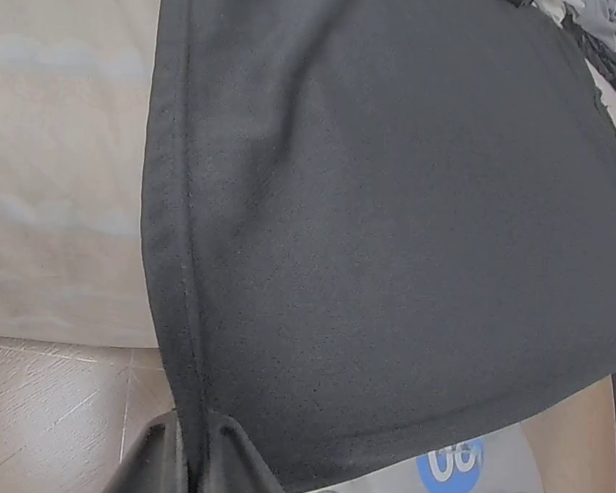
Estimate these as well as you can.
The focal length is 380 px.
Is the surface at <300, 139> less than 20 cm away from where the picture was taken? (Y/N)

Y

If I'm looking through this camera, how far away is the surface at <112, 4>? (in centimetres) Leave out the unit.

14.6

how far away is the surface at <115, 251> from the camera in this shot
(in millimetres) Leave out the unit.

162

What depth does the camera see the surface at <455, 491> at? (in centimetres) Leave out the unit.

34.4

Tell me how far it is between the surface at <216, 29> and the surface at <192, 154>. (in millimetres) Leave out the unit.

74

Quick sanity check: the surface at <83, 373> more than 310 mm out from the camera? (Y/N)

Y

